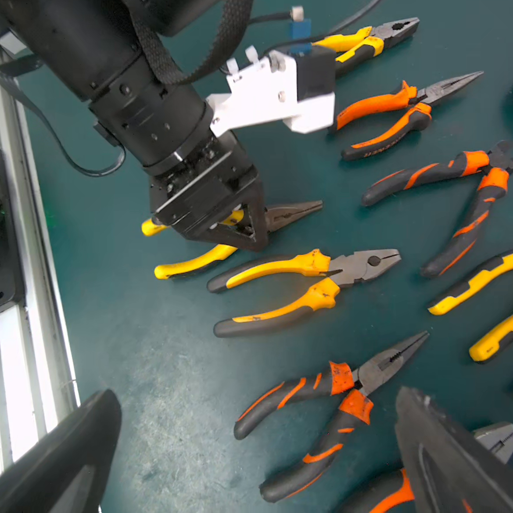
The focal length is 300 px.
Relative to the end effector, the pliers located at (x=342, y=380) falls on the right.
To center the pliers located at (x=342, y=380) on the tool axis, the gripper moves 7.1 centimeters to the right and 10.1 centimeters down.
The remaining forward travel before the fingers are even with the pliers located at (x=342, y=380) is 9.8 centimeters.
